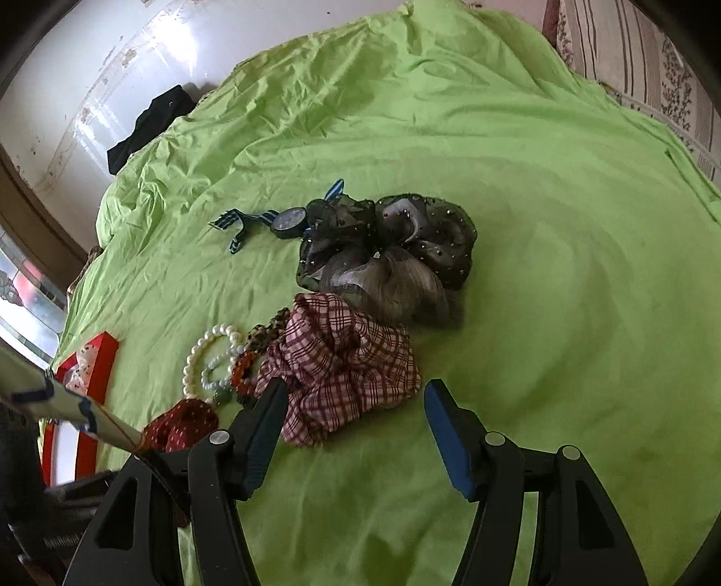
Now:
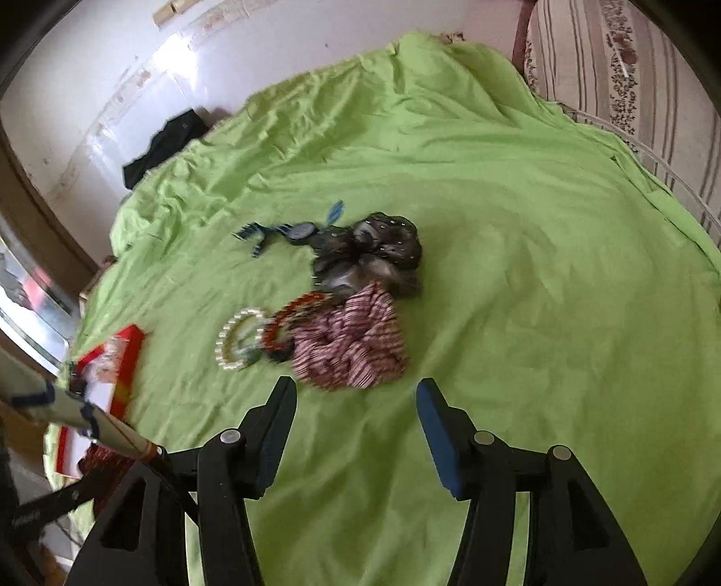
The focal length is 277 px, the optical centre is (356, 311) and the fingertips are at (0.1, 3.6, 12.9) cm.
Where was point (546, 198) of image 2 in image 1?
[605, 191]
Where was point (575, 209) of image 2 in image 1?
[640, 208]
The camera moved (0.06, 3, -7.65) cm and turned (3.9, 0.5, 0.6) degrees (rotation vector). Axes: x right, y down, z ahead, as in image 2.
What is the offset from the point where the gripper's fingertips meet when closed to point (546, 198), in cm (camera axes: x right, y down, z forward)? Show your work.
Same point in image 1: (605, 191)
Lens distortion: too large to triangulate
Depth ≈ 22.0 cm
Right of the camera ≈ 19.8 cm
Down from the camera ≈ -11.7 cm
From the fingertips = (right, down, depth) - fingertips = (19.8, -11.7, 22.0) - (0.1, 3.6, 12.9) = (19.7, -15.3, 9.1) cm
Is that point where the fingertips would close? no
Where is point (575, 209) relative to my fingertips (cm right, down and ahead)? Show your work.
Same point in image 1: (640, 208)
Lens distortion: too large to triangulate
Depth ≈ 19.6 cm
Right of the camera ≈ 21.7 cm
Down from the camera ≈ -10.1 cm
From the fingertips = (right, down, depth) - fingertips = (21.7, -10.1, 19.6) - (0.1, 3.6, 12.9) = (21.6, -13.7, 6.7) cm
Is that point where the fingertips would close? no
